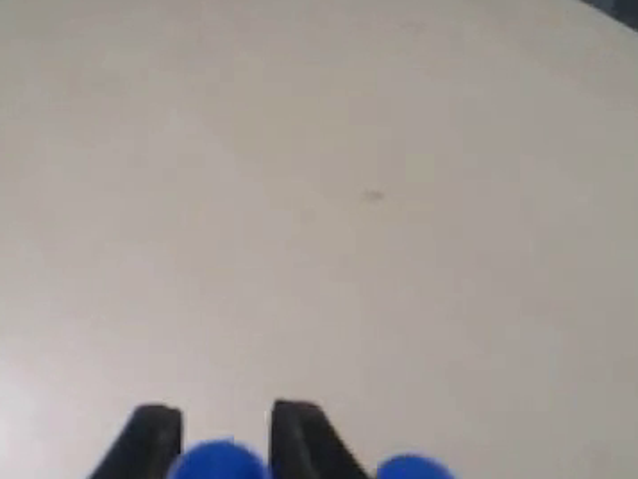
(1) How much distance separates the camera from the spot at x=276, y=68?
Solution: 18.1 inches
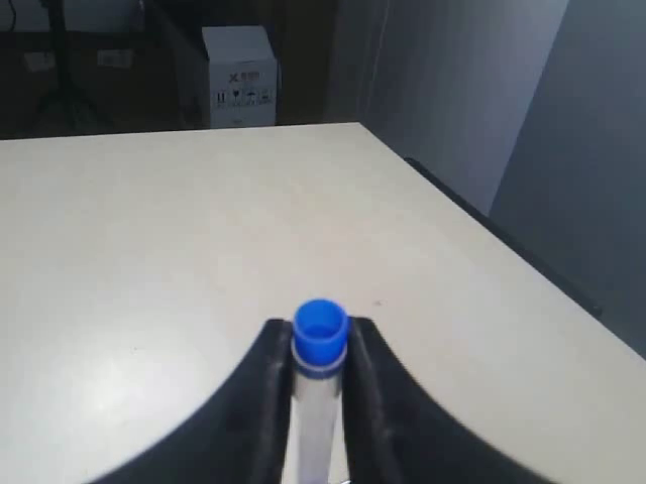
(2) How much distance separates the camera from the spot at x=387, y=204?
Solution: 24.6 inches
